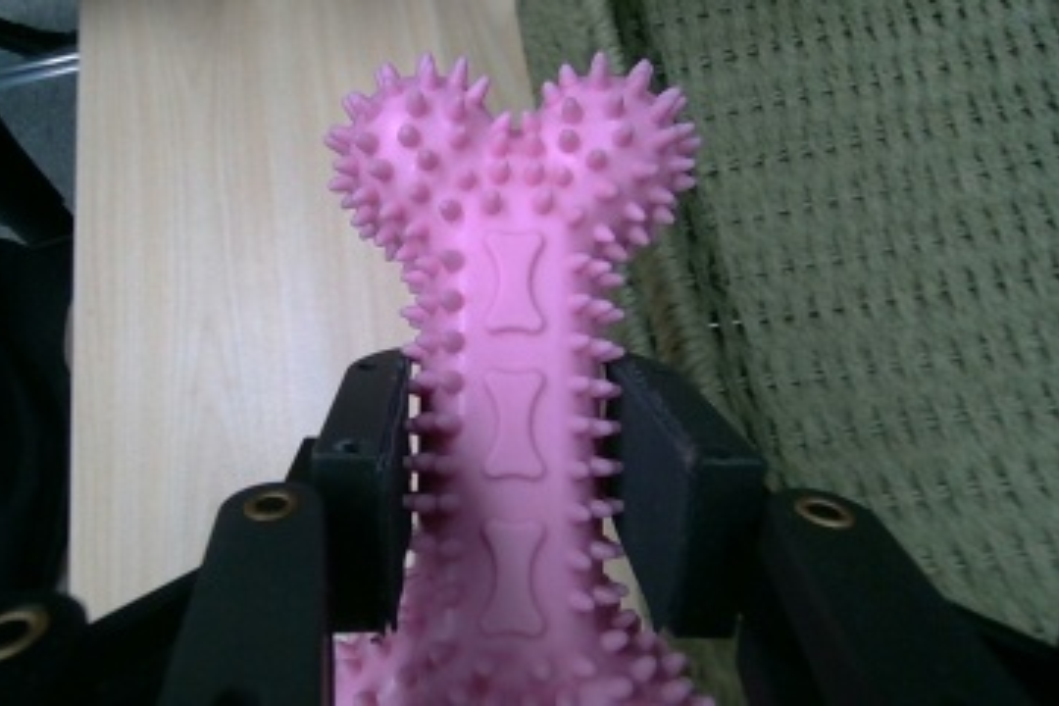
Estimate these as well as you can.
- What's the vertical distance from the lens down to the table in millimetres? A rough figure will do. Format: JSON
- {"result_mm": 268}
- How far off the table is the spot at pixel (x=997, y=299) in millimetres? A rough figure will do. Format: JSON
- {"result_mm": 0}
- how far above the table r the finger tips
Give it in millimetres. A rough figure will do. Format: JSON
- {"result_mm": 158}
